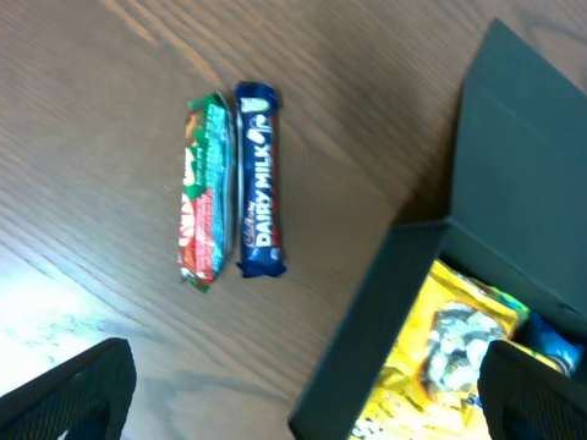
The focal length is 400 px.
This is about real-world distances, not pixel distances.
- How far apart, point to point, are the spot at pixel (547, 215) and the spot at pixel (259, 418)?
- roughly 28.7 cm
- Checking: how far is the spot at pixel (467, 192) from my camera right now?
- roughly 28.7 cm
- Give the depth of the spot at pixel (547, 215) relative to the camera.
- roughly 32.7 cm
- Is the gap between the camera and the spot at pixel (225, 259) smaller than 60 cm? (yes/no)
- yes
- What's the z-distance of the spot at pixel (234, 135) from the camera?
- roughly 29.4 cm
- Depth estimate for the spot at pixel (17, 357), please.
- roughly 26.6 cm
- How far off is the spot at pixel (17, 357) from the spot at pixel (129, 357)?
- roughly 23.1 cm
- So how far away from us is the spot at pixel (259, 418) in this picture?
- roughly 30.5 cm
